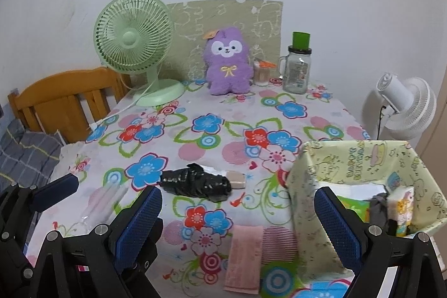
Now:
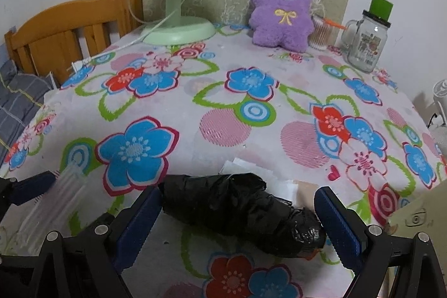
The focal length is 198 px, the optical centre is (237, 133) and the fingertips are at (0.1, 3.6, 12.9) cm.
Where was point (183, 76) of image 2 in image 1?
[167, 126]
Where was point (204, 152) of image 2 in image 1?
[181, 165]
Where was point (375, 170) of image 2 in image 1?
[285, 160]
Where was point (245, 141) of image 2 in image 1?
[202, 157]
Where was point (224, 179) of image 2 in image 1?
[186, 169]
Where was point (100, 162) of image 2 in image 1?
[128, 178]
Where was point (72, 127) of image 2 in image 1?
[105, 163]
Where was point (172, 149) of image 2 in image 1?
[165, 166]
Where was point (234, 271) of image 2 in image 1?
[197, 213]
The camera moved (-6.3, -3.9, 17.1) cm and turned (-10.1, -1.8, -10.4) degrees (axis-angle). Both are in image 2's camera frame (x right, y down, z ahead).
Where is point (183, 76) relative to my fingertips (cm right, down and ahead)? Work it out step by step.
Match in image 1: (167, 126)
Lens distortion: small
With the camera's turn undone = (167, 126) rotated by (10.1, 1.8, 10.4) degrees = (178, 79)
Disparity in x = 178 - 183 = -5 px, too small to triangulate
Depth ≈ 26.7 cm
Right of the camera ≈ -7.7 cm
Down from the camera ≈ -8.2 cm
From the fingertips = (right, down, depth) - fingertips = (-7.7, -8.2, 26.7) - (0.1, 3.6, 12.9) = (-7.8, -11.8, 13.8) cm
Is that point where the fingertips would close? no
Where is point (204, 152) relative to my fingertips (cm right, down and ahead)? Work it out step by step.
Match in image 1: (181, 165)
Lens distortion: small
With the camera's turn undone = (181, 165) rotated by (10.1, 1.8, 10.4) degrees = (186, 120)
Disparity in y = 120 - 152 = -32 px
Pixels from centre = 120 - 133 = -13 px
Depth = (focal length · move down - pixels from centre · move ahead) / disparity = (198 · (-3.9) - (-13) · 17.1) / (-32) = (-772.2 - (-222.3)) / (-32) = -549.9 / (-32) = 17.2 cm
Right of the camera = (x - centre x) · depth / focal length = (204 - 237) · 17.2 / 198 = -2.9 cm
Down from the camera = (y - centre y) · depth / focal length = (152 - 133) · 17.2 / 198 = 1.7 cm
From the fingertips = (right, down, depth) - fingertips = (-2.9, 1.7, 17.2) - (0.1, 3.6, 12.9) = (-3.0, -1.9, 4.3) cm
Is that point where the fingertips would close? no
